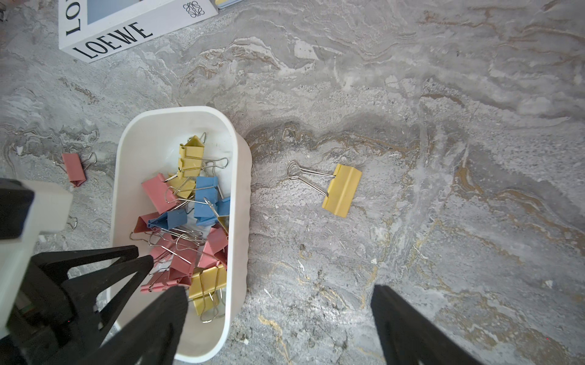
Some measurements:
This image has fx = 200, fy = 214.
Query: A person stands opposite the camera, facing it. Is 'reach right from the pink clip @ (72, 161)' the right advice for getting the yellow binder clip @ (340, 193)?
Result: No
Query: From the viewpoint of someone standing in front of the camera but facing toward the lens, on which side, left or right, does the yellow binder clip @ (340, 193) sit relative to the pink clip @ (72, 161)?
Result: Left
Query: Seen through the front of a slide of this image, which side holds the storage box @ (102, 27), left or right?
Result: Left
